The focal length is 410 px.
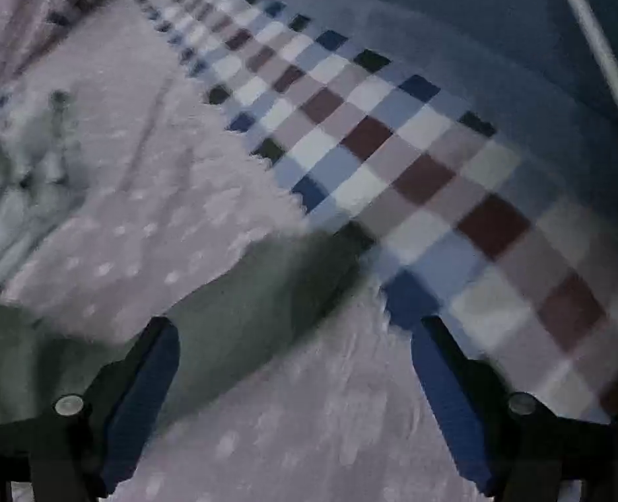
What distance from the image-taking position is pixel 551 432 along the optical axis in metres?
0.06

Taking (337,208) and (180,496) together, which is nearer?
(180,496)

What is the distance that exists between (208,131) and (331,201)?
13.4 cm

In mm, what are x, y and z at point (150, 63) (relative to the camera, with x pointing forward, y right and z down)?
(377, -169, -197)

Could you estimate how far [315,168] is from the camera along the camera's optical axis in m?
0.23

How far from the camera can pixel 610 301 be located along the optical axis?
0.424 ft

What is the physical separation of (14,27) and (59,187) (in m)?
0.46

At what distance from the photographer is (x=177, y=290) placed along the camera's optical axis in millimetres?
231

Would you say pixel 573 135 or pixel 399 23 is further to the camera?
pixel 399 23

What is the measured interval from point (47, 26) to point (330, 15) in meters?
0.58

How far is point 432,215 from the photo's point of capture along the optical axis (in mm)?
174

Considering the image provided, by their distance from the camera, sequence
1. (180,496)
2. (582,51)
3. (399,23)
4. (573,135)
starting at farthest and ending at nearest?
(399,23)
(180,496)
(573,135)
(582,51)

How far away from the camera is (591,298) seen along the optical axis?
0.434 ft

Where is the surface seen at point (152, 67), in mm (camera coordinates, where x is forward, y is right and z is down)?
(371, -164, -189)

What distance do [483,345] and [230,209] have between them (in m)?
0.17

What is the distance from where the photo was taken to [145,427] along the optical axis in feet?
0.26

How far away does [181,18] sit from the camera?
1.337ft

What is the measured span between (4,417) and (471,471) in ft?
0.94

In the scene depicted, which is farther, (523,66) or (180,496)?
(180,496)

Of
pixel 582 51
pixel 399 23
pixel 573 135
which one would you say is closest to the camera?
pixel 582 51

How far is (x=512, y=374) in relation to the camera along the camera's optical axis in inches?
5.29

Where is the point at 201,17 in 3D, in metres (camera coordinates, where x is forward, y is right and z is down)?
(0.387, -0.119, -0.257)

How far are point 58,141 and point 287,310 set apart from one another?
32.1cm
